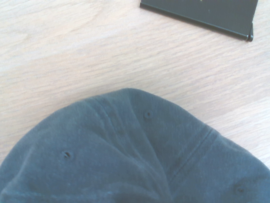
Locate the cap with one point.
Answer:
(139,156)

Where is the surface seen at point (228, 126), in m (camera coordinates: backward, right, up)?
(-0.221, 0.079, -0.023)

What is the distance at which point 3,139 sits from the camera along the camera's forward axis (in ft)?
0.701

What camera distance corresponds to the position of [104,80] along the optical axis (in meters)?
0.223

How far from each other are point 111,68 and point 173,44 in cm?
5.9

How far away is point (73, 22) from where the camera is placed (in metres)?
0.229

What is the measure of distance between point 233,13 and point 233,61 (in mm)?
41

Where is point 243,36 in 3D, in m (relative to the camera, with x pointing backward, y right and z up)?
(-0.225, 0.094, 0.054)

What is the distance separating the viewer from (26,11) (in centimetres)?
22.9

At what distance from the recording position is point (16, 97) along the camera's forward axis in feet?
0.716

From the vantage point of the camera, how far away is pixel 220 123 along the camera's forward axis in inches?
8.69

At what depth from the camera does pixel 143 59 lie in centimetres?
22.6

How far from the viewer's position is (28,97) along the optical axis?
8.61 inches

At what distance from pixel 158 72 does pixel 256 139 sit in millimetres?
101

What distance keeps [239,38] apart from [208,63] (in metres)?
0.035
